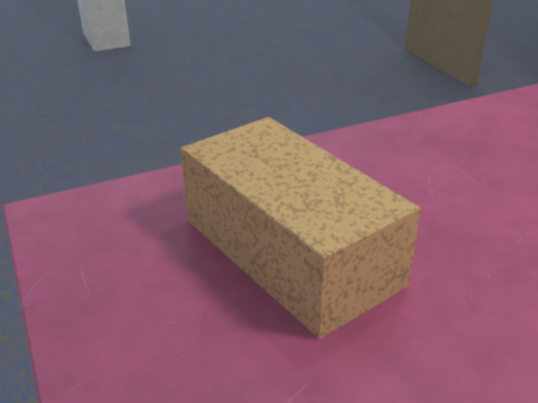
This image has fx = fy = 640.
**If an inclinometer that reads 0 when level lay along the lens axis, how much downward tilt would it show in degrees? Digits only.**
34

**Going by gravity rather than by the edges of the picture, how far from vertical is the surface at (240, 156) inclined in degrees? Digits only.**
90

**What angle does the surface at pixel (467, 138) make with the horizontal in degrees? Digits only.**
0

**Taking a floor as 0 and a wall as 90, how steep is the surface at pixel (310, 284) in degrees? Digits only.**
90

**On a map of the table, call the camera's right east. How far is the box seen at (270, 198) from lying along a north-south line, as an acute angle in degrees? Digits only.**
37

